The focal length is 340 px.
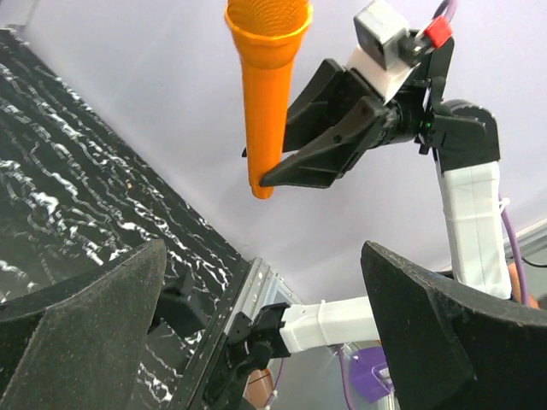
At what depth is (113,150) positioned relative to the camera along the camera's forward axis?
0.71 meters

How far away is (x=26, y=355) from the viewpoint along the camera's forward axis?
0.209 feet

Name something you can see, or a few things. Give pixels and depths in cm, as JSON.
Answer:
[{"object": "orange microphone", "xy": [267, 85], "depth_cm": 22.1}]

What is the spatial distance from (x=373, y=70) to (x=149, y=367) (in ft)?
1.64

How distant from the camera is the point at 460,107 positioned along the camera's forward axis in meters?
0.34

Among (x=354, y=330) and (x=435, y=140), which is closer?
(x=435, y=140)

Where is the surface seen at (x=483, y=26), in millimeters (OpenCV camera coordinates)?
(356, -298, 545)

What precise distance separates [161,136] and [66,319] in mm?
739

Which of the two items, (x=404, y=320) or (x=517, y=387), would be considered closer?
(x=517, y=387)

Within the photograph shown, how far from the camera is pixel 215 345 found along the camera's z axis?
0.61m

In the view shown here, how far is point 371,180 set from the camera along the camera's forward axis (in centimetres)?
71.4

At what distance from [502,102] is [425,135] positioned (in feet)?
1.19

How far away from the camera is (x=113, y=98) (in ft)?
2.46

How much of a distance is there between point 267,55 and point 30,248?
463 mm

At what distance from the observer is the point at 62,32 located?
2.343 ft

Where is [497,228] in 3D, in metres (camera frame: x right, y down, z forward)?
(0.267, 0.024, 0.385)

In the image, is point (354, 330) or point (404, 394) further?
point (354, 330)

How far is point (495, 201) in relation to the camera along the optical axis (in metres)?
0.37
